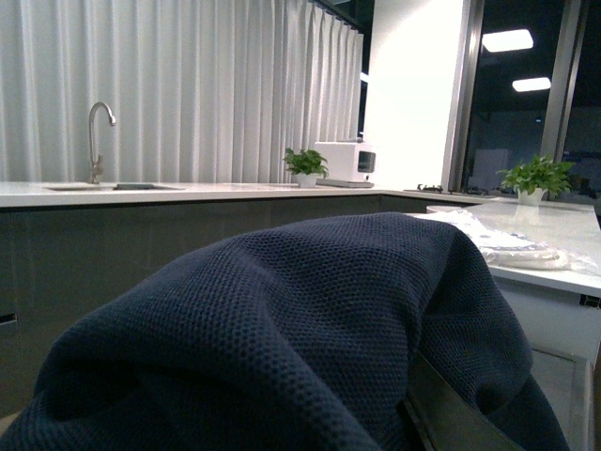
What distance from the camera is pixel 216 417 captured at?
0.063m

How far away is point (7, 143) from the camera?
5.723 ft

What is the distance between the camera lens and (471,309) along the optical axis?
9.6 cm

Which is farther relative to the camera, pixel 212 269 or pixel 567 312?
pixel 567 312

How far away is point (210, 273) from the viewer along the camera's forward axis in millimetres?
71

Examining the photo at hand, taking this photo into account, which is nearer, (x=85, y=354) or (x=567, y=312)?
(x=85, y=354)

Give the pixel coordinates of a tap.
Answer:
(96,170)

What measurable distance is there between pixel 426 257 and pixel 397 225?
11 mm

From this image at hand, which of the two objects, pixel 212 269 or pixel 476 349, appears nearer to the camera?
pixel 212 269

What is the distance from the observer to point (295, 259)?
0.077 metres

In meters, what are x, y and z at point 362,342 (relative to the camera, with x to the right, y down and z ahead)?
(0.011, 0.021, 0.069)

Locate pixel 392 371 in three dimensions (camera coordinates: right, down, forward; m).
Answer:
(0.017, 0.026, 0.069)

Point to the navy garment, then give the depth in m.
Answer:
[300,329], 0.067 m

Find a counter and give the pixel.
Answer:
(189, 193)

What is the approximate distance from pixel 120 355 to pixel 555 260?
79.9 centimetres

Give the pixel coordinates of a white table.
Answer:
[554, 244]

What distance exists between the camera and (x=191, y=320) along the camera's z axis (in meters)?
0.063

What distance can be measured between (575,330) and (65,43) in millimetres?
2333

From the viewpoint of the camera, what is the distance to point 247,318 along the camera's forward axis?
6.3 cm

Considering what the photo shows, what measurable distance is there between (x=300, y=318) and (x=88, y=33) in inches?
94.26

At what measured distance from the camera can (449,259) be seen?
0.100 metres
